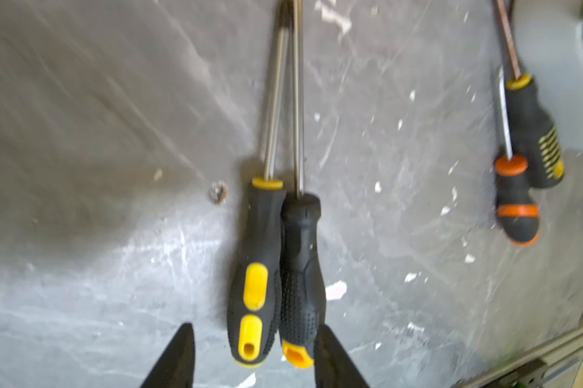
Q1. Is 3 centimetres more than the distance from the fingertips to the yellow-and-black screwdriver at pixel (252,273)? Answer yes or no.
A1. no

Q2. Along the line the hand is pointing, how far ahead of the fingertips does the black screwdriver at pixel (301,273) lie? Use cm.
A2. The black screwdriver at pixel (301,273) is 4.8 centimetres ahead.

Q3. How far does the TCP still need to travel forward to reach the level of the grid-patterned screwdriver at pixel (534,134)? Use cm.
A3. That'd be 14.9 centimetres.

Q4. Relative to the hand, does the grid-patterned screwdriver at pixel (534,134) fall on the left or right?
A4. Right, I think.

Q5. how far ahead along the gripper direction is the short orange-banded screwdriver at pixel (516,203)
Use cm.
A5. 14.7 centimetres ahead.

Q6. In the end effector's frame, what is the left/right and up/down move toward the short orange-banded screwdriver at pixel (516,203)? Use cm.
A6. To line the gripper up with the short orange-banded screwdriver at pixel (516,203) in its own frame, it should move 21.9 centimetres right and 4.5 centimetres down.

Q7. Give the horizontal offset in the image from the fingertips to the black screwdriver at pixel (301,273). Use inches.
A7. Should be 1.0 inches right.

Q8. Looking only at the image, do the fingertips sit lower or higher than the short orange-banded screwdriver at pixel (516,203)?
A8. In the image, the fingertips appear lower than the short orange-banded screwdriver at pixel (516,203).

